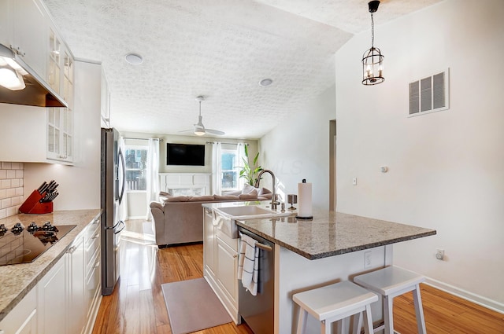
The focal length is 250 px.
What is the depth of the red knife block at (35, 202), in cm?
206.2
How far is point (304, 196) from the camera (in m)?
1.94
